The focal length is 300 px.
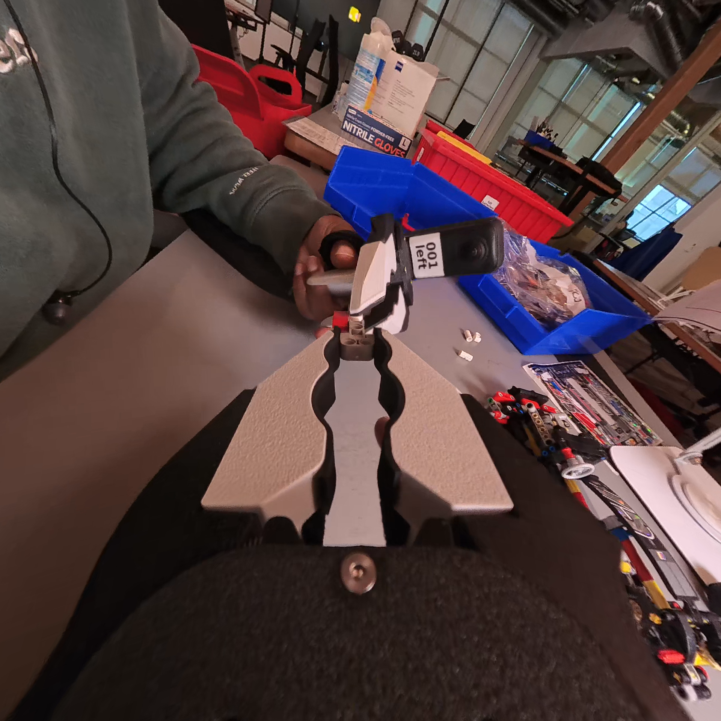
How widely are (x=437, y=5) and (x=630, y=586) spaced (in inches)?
302.09

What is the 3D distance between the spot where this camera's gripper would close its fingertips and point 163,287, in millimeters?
202

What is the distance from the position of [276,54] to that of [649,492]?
5.51 m

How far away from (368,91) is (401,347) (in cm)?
114.3

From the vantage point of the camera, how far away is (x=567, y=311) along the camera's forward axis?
481 millimetres

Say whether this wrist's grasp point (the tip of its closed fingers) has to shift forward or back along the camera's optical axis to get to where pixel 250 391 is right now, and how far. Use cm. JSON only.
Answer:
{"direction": "back", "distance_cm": 5.8}

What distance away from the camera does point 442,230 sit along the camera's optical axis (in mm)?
266

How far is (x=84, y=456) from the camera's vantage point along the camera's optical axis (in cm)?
15.7

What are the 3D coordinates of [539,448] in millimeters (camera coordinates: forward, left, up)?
(282, -167, -82)

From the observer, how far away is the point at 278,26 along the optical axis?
3824 mm

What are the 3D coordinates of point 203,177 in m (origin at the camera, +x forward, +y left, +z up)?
(0.292, 0.151, 0.176)

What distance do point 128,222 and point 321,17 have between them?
18.168ft

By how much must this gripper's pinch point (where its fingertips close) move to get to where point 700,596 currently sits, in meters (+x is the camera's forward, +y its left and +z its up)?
(0.117, -0.303, -0.225)

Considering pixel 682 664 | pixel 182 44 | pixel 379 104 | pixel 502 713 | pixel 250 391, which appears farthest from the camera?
pixel 379 104

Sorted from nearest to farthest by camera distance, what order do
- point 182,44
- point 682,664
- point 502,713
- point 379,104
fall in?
point 502,713 → point 682,664 → point 182,44 → point 379,104

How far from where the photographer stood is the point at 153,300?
0.24m

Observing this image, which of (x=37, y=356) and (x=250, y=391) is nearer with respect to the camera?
(x=250, y=391)

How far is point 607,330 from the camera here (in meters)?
0.49

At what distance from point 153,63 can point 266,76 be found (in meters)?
1.03

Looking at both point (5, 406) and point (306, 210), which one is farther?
point (306, 210)

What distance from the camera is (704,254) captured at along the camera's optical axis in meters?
1.57

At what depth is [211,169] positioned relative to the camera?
0.29m

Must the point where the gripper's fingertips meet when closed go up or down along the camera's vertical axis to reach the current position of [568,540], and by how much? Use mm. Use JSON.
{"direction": "down", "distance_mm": 49}

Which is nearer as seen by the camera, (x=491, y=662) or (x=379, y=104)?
(x=491, y=662)

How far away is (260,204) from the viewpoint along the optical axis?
294 mm

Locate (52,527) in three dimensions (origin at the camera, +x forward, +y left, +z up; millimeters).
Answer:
(135, 137, -74)

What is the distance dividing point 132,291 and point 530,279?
0.51 meters
